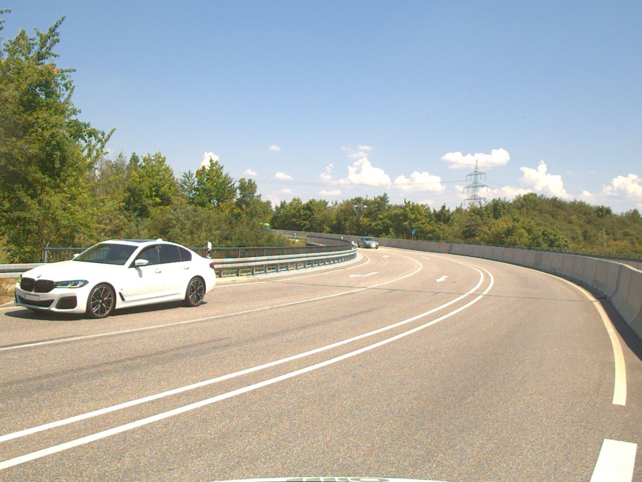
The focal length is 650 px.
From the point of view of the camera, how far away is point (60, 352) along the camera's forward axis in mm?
8838

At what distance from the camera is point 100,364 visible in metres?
8.12

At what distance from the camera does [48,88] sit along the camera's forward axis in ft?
72.3

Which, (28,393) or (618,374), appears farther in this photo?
(618,374)

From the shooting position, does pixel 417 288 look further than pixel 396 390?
Yes

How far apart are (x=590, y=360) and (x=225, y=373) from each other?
5.32 meters

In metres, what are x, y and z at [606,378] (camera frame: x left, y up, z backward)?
(-3.56, -1.64, -8.19)

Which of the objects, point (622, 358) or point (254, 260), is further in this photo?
point (254, 260)

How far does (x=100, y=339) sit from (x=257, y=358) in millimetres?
2891

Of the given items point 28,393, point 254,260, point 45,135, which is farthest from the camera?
point 254,260

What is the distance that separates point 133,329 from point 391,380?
5638 millimetres

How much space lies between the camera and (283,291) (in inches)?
789

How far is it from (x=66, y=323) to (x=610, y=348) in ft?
31.4

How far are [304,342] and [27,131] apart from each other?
1861cm

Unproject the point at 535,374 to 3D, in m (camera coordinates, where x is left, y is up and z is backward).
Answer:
(-2.71, -1.61, -8.27)

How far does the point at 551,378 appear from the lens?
8184 millimetres

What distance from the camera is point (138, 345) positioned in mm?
9761

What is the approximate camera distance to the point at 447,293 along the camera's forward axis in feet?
70.6

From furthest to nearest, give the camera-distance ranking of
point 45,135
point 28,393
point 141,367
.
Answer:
point 45,135 > point 141,367 > point 28,393

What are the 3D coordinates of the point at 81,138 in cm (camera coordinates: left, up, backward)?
(918, 372, -2456)

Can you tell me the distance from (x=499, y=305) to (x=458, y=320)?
438 centimetres

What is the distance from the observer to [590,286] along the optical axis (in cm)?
2749

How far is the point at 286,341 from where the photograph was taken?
34.4 ft
